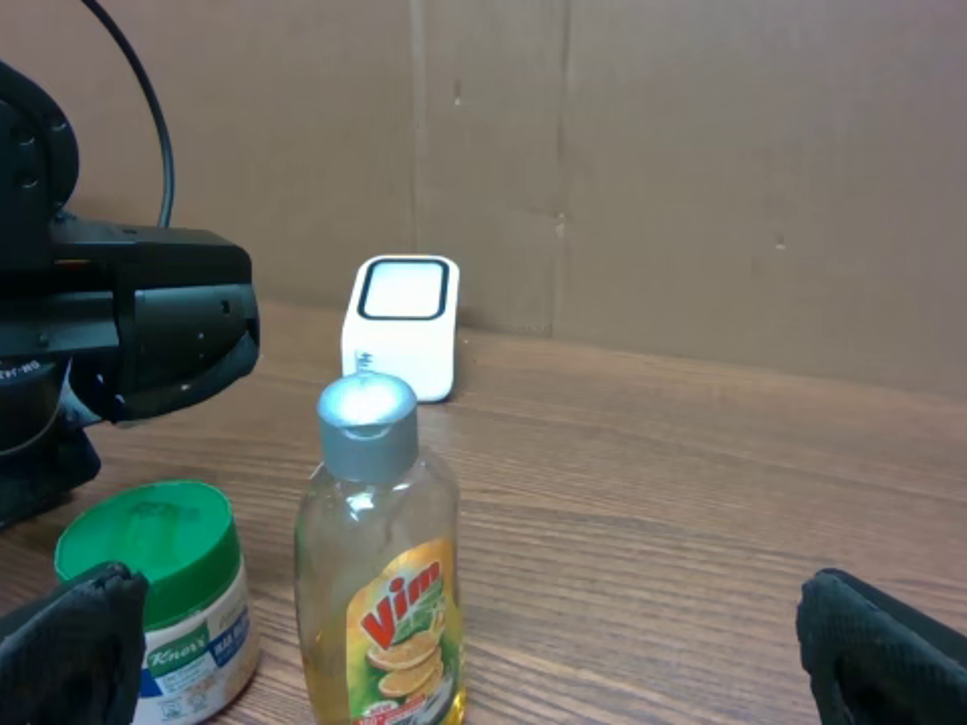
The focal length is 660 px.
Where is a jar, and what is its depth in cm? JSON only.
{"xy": [160, 530], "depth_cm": 26.3}
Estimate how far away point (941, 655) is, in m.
0.068
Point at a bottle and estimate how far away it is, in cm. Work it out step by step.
Location: (379, 605)
Opposite edges: (297, 552), (454, 547)
Apparent size = √((454 − 297)² + (552 − 547)²) = 157 px
True size ≈ 5.4 cm
Depth = focal length × true size ÷ apparent size = 660 × 5.4 ÷ 157 = 22.7 cm
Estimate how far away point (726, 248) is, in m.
0.569
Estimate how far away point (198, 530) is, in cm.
26.3
